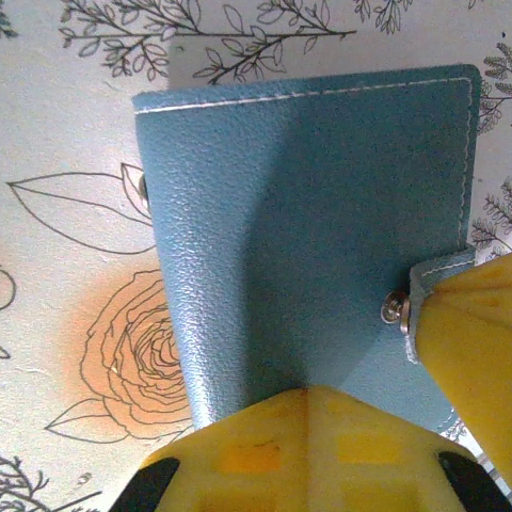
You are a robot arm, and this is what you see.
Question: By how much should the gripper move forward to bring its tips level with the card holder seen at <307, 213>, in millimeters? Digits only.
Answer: 7

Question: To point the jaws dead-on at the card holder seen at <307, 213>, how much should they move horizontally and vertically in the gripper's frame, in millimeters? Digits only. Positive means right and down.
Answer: 0, -44

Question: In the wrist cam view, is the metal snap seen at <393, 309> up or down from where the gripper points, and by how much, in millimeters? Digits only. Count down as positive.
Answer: -18

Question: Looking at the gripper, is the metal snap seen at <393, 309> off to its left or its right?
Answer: right

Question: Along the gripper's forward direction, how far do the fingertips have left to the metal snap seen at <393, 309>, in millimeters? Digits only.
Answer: 13

